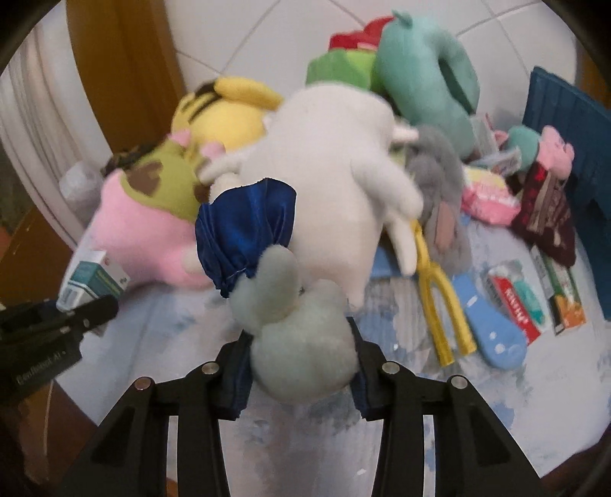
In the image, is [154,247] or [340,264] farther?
[154,247]

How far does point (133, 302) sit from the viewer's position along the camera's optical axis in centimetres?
25.2

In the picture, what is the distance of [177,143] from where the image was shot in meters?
0.25

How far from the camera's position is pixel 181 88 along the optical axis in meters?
0.57

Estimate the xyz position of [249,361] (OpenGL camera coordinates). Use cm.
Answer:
(-2.1, -4.1, -8.9)

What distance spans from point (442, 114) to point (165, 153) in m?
0.36

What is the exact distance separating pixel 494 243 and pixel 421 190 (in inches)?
5.93

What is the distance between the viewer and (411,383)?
0.216ft

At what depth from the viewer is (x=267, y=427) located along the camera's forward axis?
0.17m

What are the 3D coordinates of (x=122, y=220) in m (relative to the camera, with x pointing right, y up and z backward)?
(-0.192, 0.044, -0.197)

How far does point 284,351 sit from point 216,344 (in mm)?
163

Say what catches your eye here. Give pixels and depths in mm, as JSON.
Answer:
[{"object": "pale green plush toy", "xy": [301, 340], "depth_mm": 82}]

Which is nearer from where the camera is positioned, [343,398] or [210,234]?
[210,234]

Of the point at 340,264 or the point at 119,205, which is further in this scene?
the point at 119,205

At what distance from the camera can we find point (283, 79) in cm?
58.7

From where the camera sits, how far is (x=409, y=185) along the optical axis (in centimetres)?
14.3

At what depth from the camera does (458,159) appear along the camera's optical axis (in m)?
0.24

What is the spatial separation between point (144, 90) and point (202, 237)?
33.09 inches
